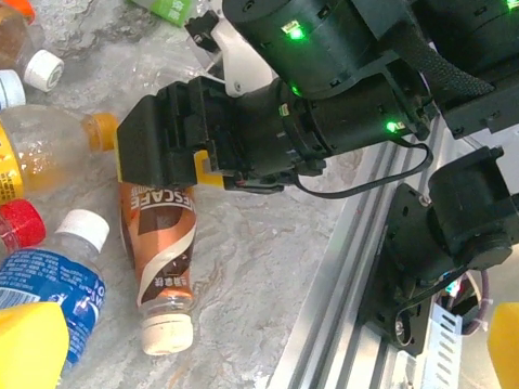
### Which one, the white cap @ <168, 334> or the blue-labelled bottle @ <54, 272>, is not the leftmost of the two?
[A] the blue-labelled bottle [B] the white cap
B

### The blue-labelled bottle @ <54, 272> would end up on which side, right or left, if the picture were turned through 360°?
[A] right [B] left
B

